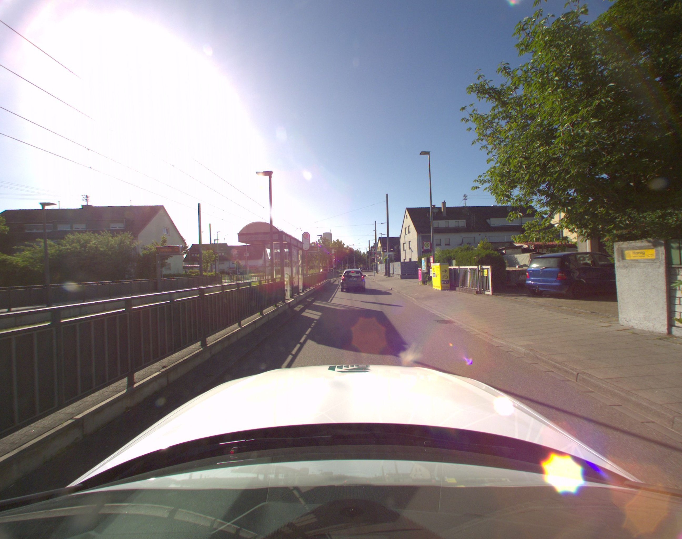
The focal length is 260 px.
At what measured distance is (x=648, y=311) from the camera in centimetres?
474

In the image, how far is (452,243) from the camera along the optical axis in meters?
40.4

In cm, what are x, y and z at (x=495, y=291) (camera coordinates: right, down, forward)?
(692, 106, 1179)

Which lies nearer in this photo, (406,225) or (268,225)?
(268,225)

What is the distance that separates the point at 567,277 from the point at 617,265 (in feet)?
12.6

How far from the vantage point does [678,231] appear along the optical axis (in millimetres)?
4260

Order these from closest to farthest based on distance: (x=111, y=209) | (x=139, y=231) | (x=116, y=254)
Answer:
(x=116, y=254)
(x=139, y=231)
(x=111, y=209)

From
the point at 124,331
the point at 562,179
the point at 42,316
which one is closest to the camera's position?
the point at 124,331

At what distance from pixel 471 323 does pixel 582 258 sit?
5.73 meters

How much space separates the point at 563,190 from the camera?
17.6 ft

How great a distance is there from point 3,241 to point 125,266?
2051 centimetres

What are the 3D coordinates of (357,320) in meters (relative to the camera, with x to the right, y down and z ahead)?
(0.35, 1.52, 7.46)

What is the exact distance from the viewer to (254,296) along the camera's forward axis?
672 centimetres

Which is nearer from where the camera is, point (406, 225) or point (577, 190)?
point (577, 190)

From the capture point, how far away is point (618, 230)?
5.56m

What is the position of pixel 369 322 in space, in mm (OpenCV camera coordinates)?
(681, 1545, 7318)

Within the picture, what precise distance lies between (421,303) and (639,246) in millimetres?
6702

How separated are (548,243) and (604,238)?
1567cm

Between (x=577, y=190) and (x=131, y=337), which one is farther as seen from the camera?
(x=577, y=190)

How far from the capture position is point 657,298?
4.61m

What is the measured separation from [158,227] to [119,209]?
5.88m

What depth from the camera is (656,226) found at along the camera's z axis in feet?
14.5

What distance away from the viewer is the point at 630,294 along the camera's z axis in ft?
16.5
